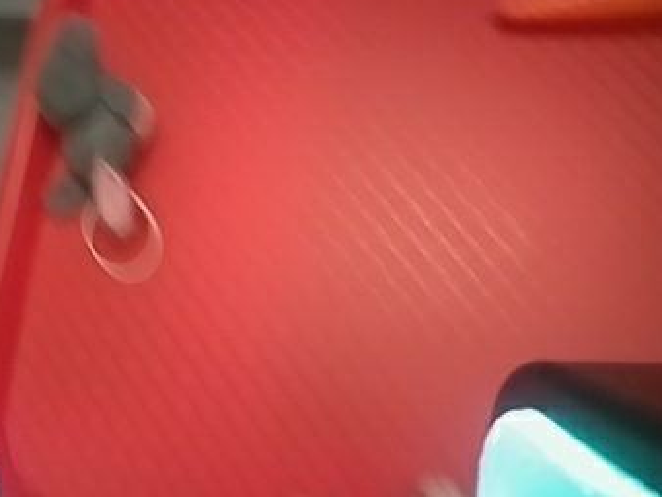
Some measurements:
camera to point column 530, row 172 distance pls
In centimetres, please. I'd say 28.3cm.
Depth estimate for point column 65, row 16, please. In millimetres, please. Roughly 286mm.
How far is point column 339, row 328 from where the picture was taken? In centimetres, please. Somewhere near 27.4cm.
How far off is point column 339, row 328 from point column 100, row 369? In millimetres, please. That's roughly 105mm.
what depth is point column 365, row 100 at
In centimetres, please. It's roughly 28.7cm from the lens.
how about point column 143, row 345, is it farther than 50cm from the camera No.
